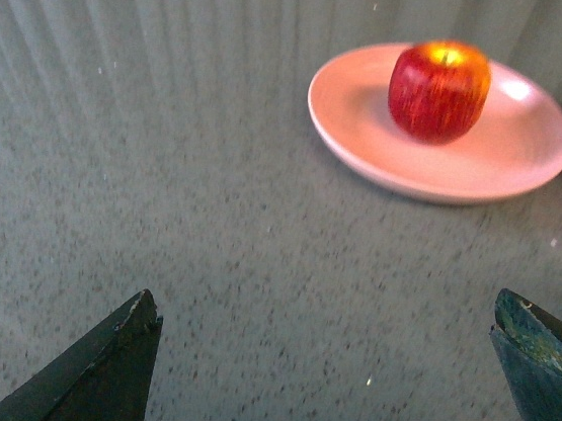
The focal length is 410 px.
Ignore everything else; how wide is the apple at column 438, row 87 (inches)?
roughly 2.6 in
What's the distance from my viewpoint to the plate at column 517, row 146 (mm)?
roughly 306 mm
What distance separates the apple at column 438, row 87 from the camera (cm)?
roughly 26.9 cm
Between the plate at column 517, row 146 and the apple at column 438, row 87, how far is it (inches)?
roughly 3.6 in
